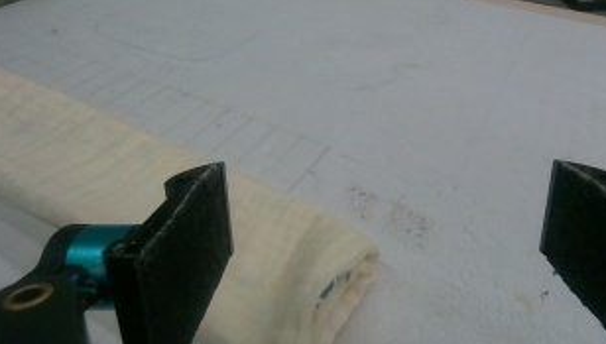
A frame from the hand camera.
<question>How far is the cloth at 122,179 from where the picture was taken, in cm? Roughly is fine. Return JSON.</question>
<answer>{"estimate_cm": 22}</answer>
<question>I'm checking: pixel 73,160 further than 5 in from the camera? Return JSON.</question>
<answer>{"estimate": true}</answer>
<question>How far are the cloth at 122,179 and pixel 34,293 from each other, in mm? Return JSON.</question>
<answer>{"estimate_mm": 157}</answer>
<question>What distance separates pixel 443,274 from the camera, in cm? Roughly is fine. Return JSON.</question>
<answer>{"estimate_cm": 19}</answer>
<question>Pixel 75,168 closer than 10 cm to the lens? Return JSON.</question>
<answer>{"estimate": false}</answer>
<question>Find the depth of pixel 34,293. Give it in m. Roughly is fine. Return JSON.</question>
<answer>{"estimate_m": 0.07}</answer>
